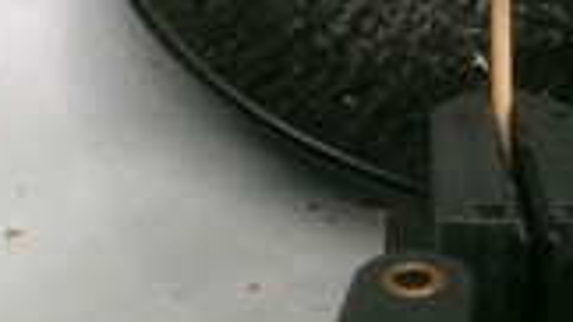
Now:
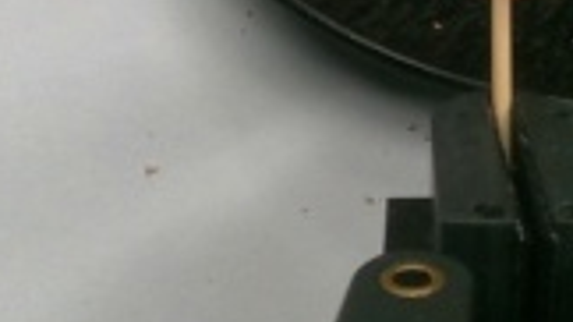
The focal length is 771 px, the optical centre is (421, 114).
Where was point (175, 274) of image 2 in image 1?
out of view
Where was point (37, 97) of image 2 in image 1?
out of view
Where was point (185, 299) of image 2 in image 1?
out of view
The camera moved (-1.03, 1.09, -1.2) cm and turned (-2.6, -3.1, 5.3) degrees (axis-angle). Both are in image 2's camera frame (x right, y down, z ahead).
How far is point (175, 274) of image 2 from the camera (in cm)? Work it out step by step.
In image 1: out of view, so can't triangulate
Estimated depth ~ 15.0 cm
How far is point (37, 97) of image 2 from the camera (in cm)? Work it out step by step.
In image 1: out of view, so can't triangulate
Estimated depth ~ 17.2 cm
